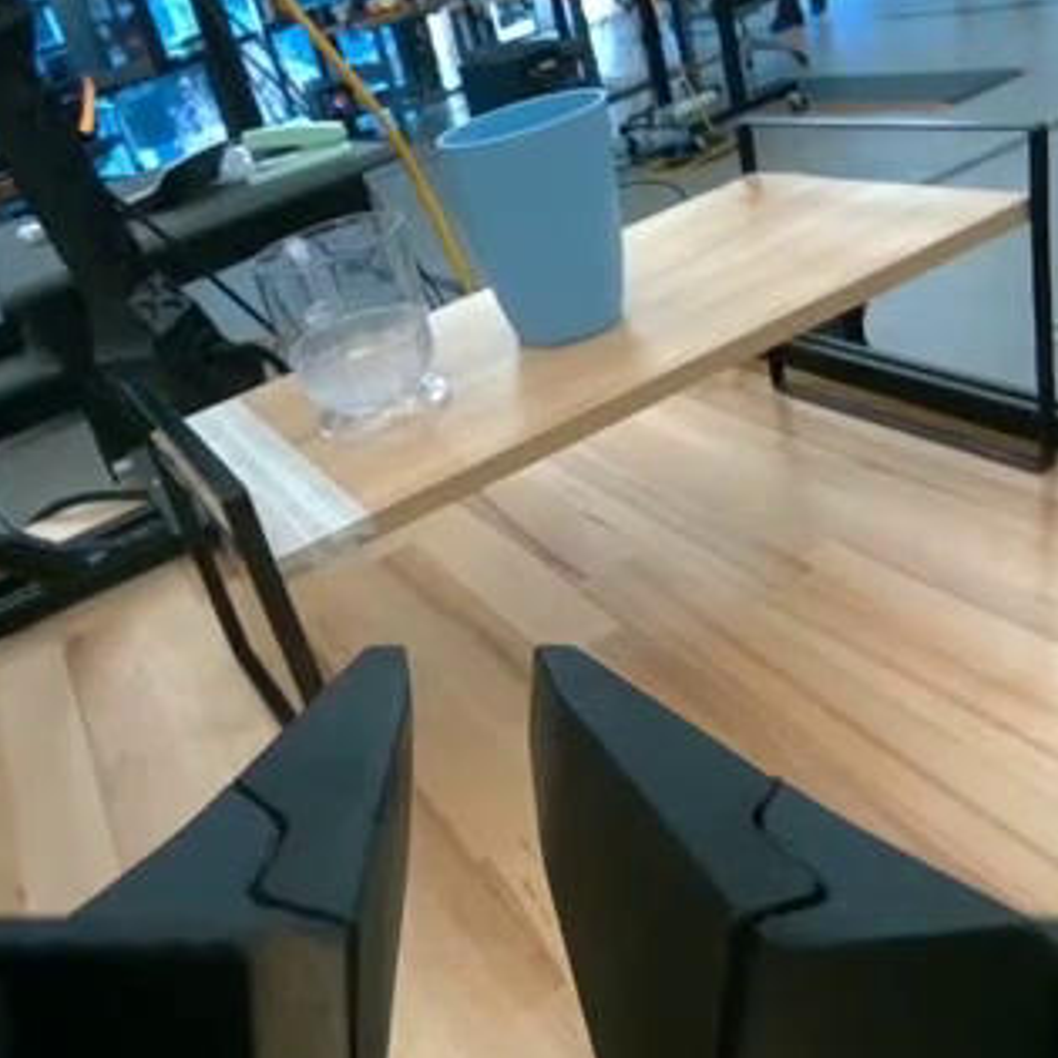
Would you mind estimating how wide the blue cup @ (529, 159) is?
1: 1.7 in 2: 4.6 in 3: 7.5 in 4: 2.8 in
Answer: 4
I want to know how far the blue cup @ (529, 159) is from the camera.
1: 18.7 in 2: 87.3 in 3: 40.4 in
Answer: 1
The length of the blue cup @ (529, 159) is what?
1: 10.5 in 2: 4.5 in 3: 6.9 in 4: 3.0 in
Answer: 2
